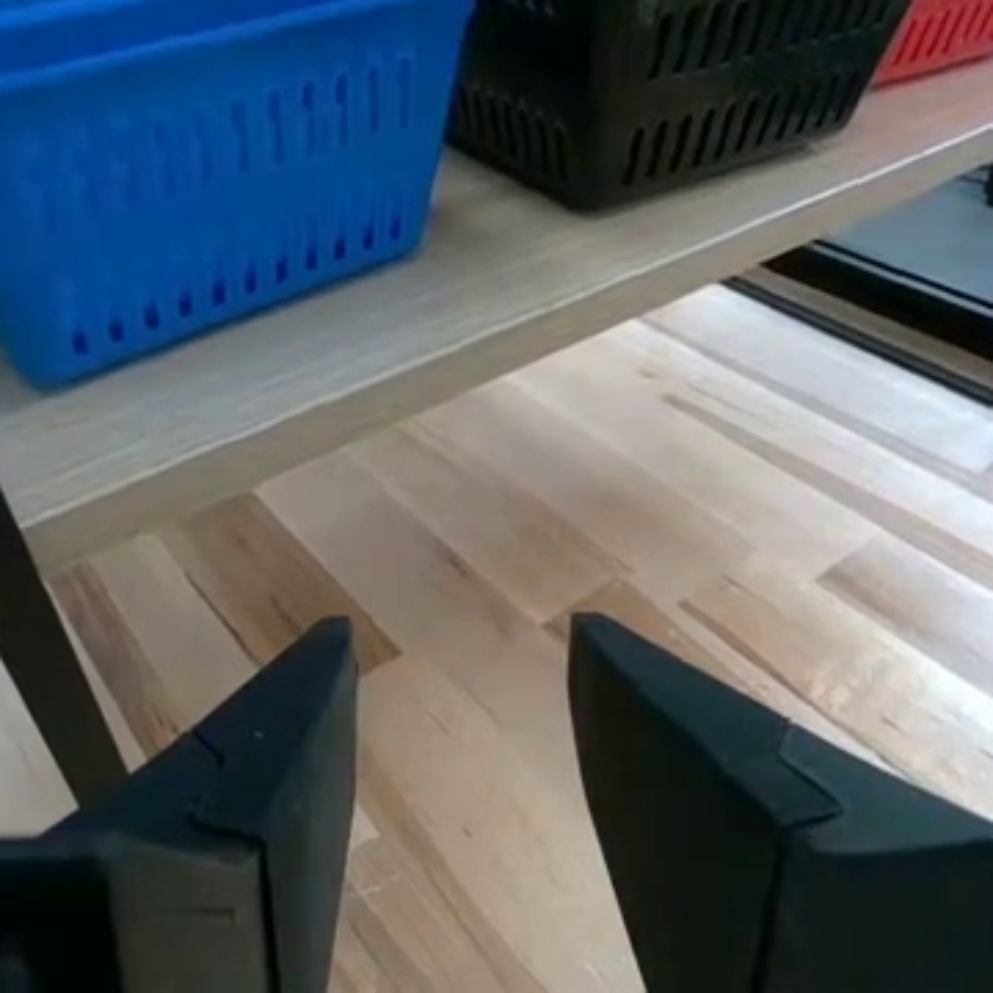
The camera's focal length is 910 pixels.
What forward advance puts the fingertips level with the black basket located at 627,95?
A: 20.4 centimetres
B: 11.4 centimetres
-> B
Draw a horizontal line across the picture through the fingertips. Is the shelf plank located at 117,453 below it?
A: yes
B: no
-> B
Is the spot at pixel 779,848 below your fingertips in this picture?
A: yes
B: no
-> A
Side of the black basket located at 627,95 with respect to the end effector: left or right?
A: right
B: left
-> A
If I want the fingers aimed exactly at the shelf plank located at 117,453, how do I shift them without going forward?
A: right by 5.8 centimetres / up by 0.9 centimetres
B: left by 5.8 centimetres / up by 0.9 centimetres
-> B
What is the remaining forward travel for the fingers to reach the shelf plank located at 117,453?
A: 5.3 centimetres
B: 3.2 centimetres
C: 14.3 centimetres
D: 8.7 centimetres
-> A
